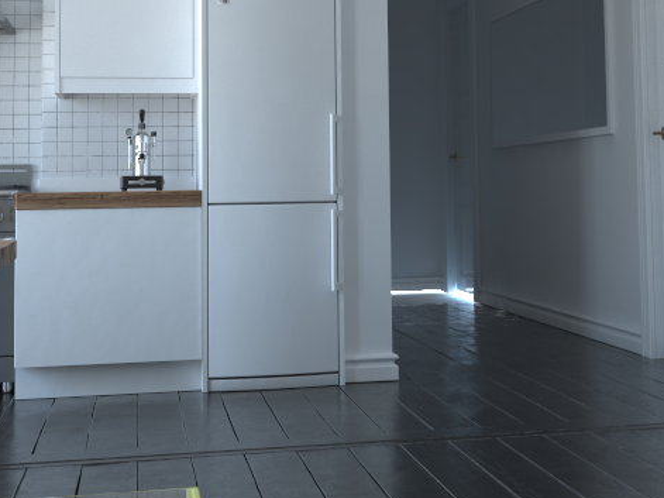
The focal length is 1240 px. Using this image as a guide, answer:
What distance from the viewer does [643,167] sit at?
6.21 m

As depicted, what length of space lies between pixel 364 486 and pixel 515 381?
6.53 ft

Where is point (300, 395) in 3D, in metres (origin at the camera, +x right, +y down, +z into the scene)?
(-0.13, 0.61, 5.42)

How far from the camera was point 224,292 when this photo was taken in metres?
5.57

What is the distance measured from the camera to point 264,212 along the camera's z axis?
18.3 ft

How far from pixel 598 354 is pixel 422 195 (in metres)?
4.41

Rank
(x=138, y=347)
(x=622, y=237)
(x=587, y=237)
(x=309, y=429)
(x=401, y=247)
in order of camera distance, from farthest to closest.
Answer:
(x=401, y=247) > (x=587, y=237) > (x=622, y=237) > (x=138, y=347) > (x=309, y=429)

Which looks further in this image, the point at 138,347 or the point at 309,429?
the point at 138,347

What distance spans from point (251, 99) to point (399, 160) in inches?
205

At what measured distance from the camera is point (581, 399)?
511 centimetres

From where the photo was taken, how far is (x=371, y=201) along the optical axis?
5.73 m

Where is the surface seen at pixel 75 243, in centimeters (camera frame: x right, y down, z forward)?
(-110, -3, 548)

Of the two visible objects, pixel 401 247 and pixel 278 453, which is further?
pixel 401 247

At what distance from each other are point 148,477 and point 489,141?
548 centimetres

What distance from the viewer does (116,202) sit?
216 inches

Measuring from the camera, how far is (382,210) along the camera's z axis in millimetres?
5738

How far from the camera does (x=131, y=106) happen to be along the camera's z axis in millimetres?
6163

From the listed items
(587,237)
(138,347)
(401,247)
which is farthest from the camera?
(401,247)

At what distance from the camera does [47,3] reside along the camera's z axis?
6.08 metres

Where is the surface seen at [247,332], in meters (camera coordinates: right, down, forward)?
(-0.37, 0.36, 5.58)

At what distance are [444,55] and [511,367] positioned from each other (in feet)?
15.6

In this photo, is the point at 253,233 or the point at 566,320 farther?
the point at 566,320

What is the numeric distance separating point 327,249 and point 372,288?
298 mm
